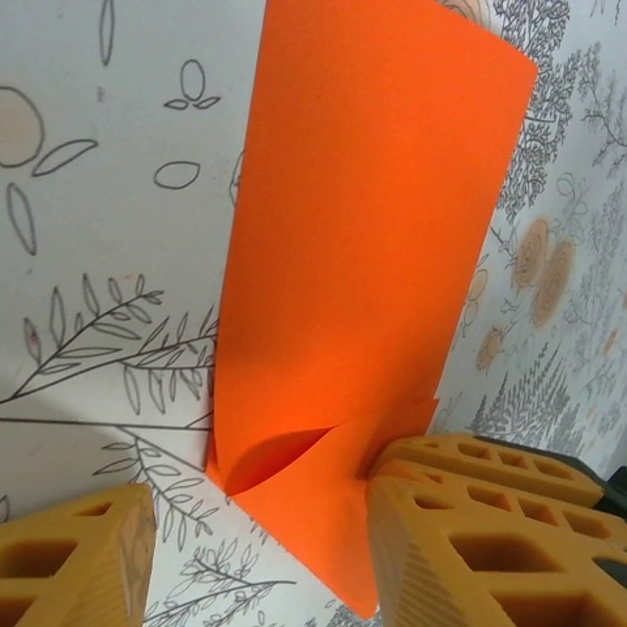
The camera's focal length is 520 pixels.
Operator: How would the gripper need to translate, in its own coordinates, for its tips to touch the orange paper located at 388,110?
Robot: Estimate: 2.6cm right, 6.4cm up and 4.6cm forward.
